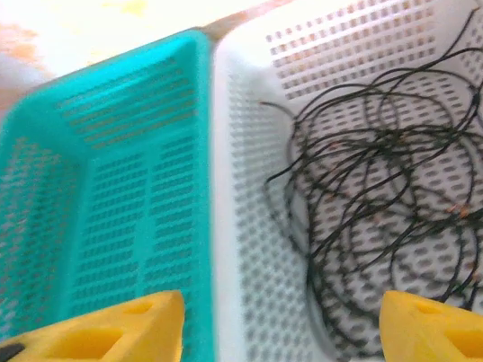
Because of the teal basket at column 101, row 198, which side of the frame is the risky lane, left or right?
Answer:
left
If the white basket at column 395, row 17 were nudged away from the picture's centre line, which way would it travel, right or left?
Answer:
right
